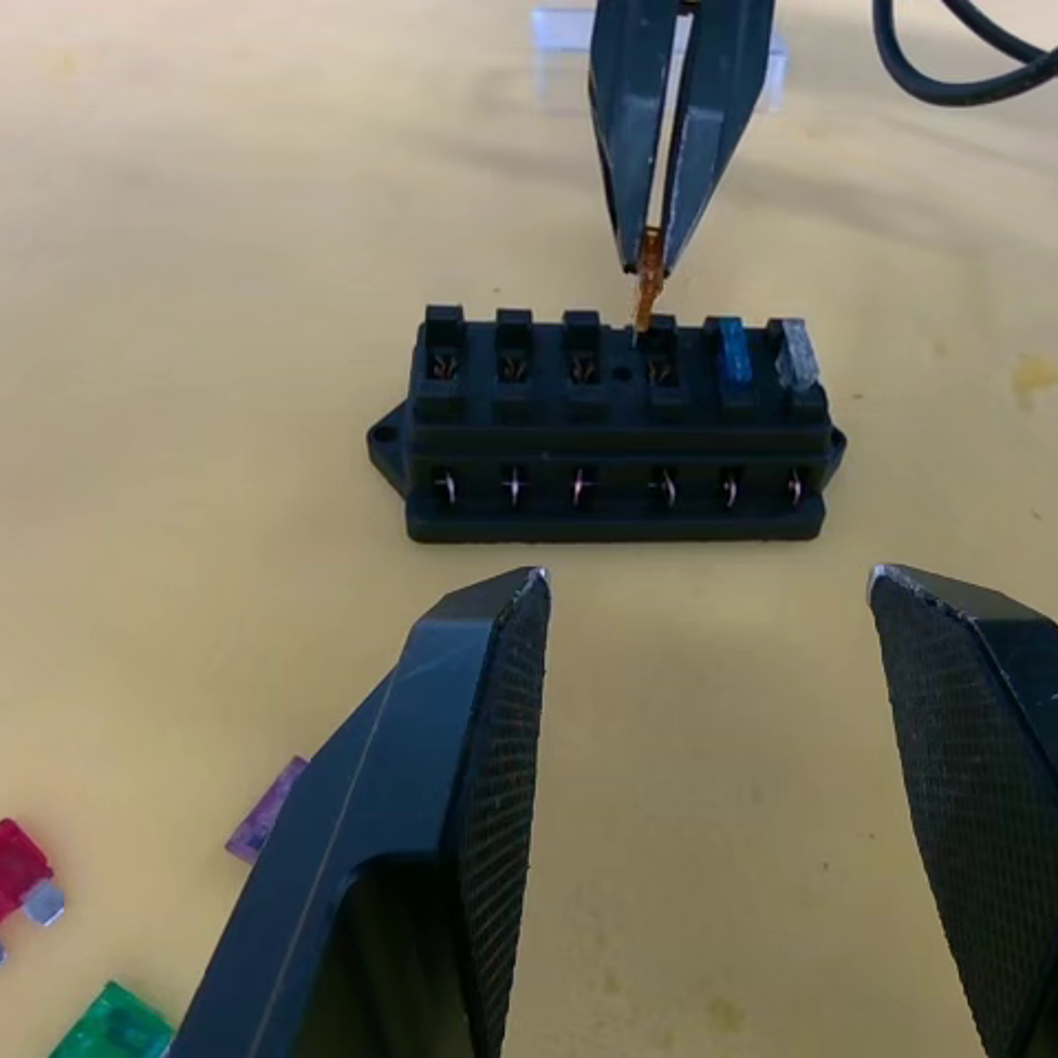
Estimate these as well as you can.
object length the black fuse box at (567, 430): 10.6 cm.
the black fuse box at (567, 430) aperture needed: 5.0 cm.
the teal fuse at (122, 1026) camera depth: 12.7 cm.
